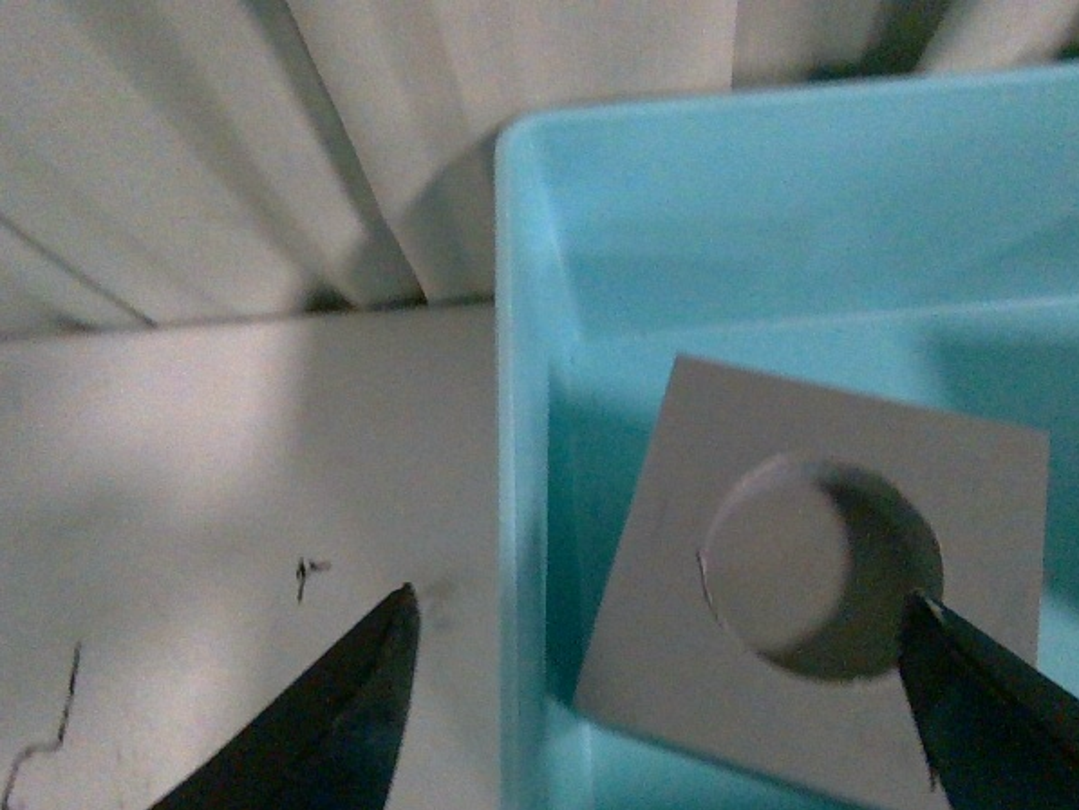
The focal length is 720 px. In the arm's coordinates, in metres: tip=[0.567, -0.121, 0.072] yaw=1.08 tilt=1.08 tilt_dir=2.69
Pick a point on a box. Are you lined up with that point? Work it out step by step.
Box: at (929, 243)
Where the gripper would land, going straight down: (631, 687)
Gap right in the picture ~ 0.106 m
Gap up in the picture ~ 0.153 m
Picture right, in the arm's axes = (cos(yaw), sin(yaw)) = (cos(1.08), sin(1.08)) = (0.471, 0.882)
Picture up, in the arm's axes = (-sin(yaw), cos(yaw)) = (-0.882, 0.471)
Move = gap right * picture right + gap up * picture up = 0.106 * (0.471, 0.882) + 0.153 * (-0.882, 0.471) = (-0.085, 0.166) m
Target = tip + move = (0.567, -0.121) + (-0.085, 0.166) = (0.482, 0.045) m
Distance to move = sqrt((-0.085)**2 + 0.166**2) = 0.186 m
Lined up (within 0.02 m)? 0.186 >= 0.02, so no
